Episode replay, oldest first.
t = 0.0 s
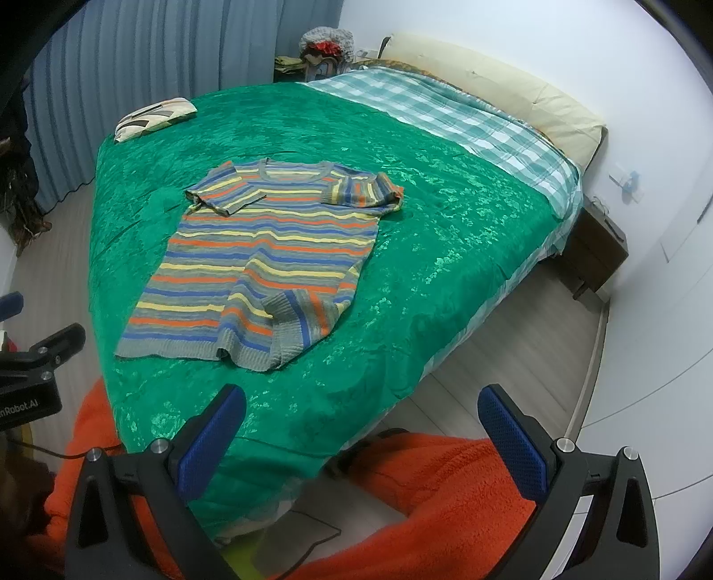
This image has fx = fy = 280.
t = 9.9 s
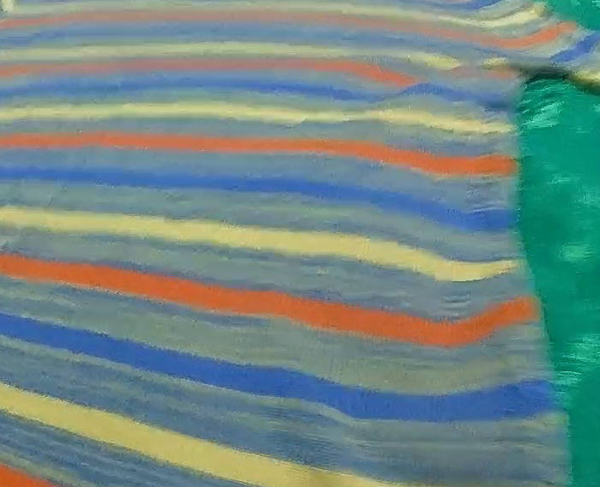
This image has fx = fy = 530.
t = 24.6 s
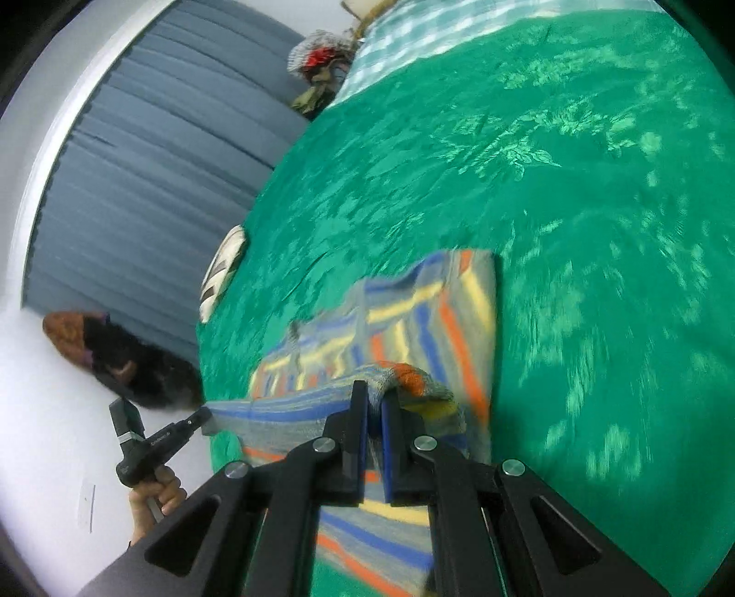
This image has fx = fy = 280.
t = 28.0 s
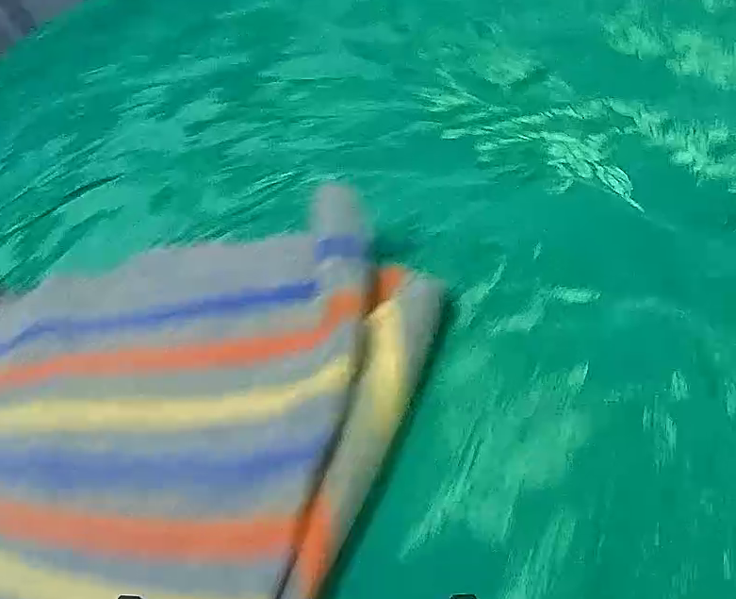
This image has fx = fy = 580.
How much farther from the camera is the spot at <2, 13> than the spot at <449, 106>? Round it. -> around 128 cm
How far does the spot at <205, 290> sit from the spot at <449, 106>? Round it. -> around 19 cm
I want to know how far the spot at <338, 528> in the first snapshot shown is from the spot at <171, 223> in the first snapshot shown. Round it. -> around 86 cm
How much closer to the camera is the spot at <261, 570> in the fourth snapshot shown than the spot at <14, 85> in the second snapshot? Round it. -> 12 cm
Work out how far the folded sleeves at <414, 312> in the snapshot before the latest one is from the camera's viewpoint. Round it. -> around 23 cm
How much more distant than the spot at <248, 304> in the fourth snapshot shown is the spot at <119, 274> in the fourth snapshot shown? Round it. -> around 5 cm
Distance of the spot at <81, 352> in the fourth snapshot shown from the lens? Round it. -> around 26 cm
